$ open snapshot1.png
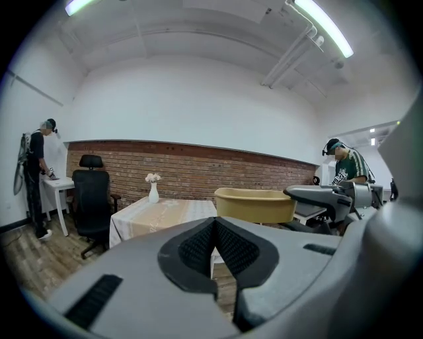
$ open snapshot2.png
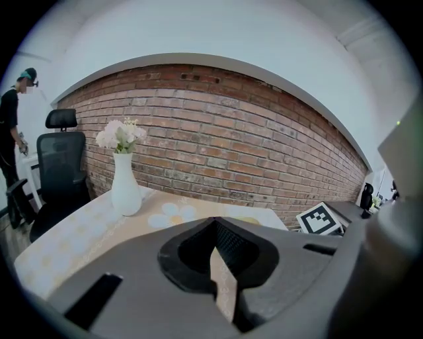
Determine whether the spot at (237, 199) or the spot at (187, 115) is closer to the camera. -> spot at (187, 115)
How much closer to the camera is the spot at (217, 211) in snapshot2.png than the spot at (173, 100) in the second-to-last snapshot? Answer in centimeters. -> 75
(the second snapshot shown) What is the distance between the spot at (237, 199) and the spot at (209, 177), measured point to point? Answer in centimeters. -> 24
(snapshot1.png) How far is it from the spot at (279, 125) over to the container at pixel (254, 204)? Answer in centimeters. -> 190
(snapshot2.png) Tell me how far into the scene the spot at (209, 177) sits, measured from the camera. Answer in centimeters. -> 60
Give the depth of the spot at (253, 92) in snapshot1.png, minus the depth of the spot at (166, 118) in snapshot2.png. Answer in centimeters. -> 88
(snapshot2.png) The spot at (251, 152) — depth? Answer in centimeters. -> 57
